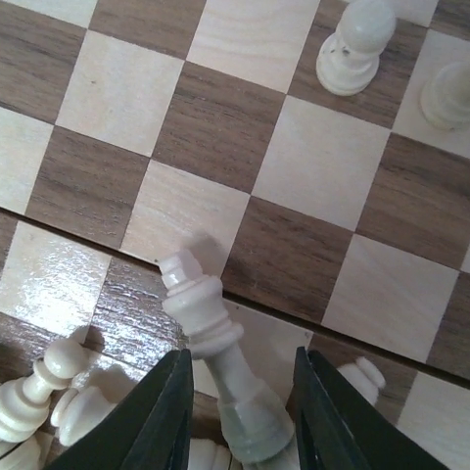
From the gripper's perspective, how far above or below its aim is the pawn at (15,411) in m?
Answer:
down by 0.014
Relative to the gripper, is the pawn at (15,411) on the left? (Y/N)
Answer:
Y
